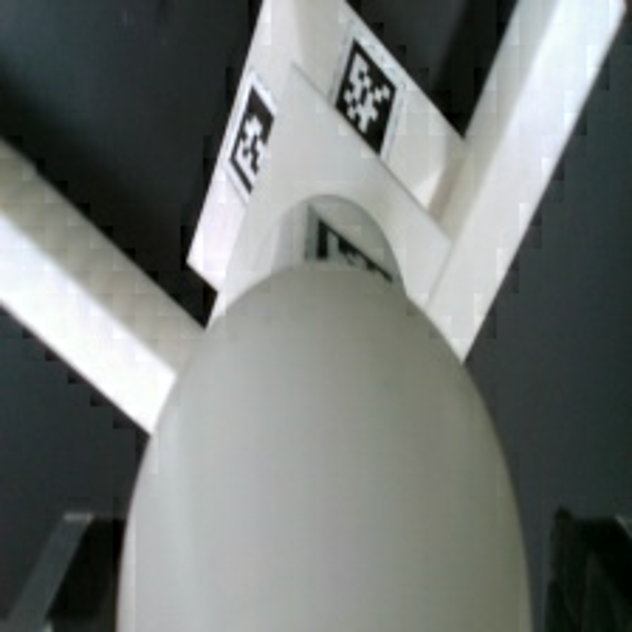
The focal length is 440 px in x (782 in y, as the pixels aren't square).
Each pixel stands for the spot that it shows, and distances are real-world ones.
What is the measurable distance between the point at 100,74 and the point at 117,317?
0.191ft

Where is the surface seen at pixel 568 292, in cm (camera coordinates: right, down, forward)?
(11.5, -0.5, 20.8)

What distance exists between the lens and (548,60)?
6.10 inches

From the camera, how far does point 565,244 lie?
203mm

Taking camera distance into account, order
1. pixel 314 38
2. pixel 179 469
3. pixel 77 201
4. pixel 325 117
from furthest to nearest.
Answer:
pixel 77 201
pixel 314 38
pixel 325 117
pixel 179 469

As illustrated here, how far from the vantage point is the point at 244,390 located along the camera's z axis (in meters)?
0.064

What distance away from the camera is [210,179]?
7.59 inches

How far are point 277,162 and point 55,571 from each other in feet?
0.266

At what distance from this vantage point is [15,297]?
0.550 ft

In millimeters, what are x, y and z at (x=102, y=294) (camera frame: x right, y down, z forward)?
(-84, -4, 173)

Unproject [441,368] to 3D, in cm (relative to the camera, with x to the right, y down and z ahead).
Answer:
(1.9, 0.5, 6.9)

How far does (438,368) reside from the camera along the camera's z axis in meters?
0.069

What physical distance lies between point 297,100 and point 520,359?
0.473 feet

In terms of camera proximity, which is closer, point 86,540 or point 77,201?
point 86,540

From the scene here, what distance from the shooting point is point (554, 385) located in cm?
21.9

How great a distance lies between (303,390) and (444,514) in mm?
21

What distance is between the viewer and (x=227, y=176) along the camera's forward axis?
180mm

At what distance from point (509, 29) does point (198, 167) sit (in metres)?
0.132

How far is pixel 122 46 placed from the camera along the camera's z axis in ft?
0.593

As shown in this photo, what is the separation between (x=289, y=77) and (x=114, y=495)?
0.166m

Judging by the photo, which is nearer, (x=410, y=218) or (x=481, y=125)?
(x=410, y=218)

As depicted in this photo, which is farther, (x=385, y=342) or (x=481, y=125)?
(x=481, y=125)

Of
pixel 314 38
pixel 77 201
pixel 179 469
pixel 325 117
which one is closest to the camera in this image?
pixel 179 469
